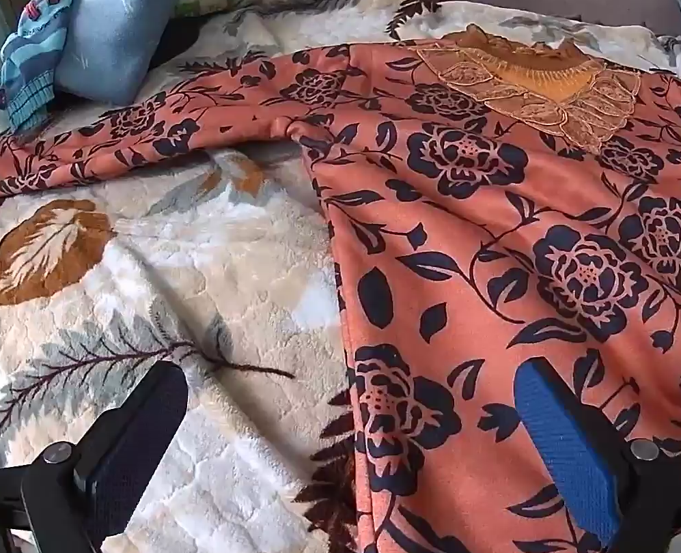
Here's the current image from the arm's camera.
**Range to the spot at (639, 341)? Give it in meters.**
The camera is 0.191 meters from the spot at (639, 341).

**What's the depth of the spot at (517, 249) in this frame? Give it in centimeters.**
23.8 centimeters.

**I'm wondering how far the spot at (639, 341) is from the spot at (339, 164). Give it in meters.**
They're about 0.220 meters apart.

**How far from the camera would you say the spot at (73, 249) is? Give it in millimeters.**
Approximately 274 millimeters.

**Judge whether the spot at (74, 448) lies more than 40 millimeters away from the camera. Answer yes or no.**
Yes.

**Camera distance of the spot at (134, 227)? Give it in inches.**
I'd say 11.1 inches.

